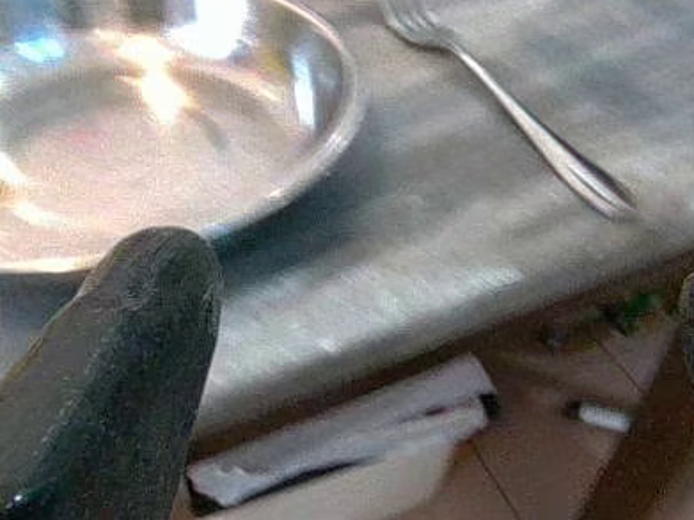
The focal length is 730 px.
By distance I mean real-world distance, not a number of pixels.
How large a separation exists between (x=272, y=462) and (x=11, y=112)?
0.497m

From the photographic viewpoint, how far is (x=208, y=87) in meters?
0.264

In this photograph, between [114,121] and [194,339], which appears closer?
[194,339]

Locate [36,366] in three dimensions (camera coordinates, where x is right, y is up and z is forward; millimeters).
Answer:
(-28, -10, 69)

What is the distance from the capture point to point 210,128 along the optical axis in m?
0.252

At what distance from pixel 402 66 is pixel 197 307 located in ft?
0.711

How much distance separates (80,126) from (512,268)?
0.153m

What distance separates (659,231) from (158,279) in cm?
19.2

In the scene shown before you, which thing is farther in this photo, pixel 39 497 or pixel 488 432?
pixel 488 432

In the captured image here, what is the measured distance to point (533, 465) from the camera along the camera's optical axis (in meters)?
0.915

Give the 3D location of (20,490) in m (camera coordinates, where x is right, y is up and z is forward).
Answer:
(-0.025, -0.018, 0.057)

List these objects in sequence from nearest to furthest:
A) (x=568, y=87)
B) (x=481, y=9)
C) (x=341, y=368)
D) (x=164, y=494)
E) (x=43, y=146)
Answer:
(x=164, y=494) < (x=341, y=368) < (x=43, y=146) < (x=568, y=87) < (x=481, y=9)

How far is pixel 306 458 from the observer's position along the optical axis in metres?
0.695

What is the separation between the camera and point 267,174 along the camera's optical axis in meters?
0.234

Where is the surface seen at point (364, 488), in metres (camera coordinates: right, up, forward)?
(0.020, -0.247, 0.782)

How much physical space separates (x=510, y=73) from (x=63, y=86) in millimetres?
171

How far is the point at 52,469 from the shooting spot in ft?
0.195

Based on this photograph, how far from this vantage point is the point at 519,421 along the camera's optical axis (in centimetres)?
95.6

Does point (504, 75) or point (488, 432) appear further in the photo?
point (488, 432)

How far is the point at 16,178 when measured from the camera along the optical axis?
0.769 feet

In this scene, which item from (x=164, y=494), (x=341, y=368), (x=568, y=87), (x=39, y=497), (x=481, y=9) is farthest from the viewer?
(x=481, y=9)

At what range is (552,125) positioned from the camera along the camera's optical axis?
0.863ft

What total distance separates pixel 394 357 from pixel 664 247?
0.341ft
